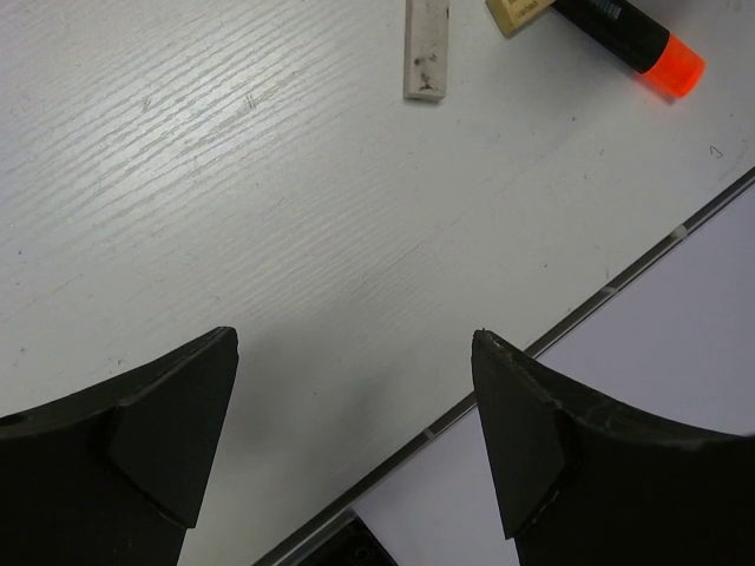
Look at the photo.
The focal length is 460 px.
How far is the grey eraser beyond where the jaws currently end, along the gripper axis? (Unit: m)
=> 0.165 metres.
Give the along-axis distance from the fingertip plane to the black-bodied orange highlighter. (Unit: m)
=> 0.198 metres.
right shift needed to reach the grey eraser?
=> Yes.
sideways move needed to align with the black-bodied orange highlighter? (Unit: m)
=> 0.159 metres right.
